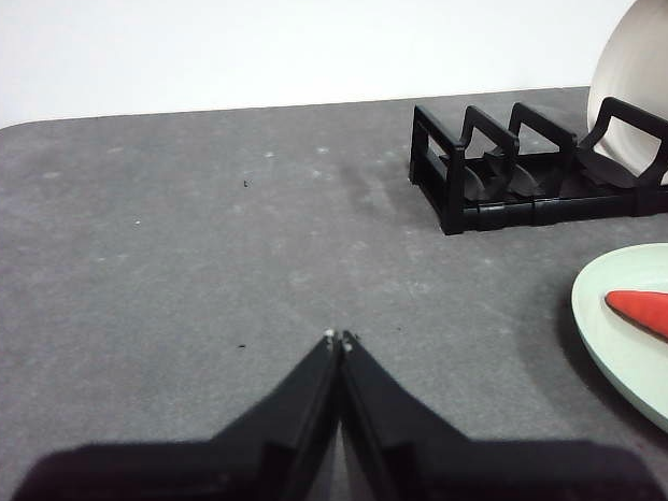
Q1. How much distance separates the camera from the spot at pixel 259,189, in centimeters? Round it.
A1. 50 centimeters

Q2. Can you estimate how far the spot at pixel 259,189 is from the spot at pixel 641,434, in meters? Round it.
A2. 0.38 meters

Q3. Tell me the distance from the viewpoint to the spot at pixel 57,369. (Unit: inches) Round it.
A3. 12 inches

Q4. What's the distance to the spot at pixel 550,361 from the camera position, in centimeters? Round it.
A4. 29 centimeters

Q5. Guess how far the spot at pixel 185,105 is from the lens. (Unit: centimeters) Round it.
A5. 73 centimeters

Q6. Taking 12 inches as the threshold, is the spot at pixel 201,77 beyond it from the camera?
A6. yep

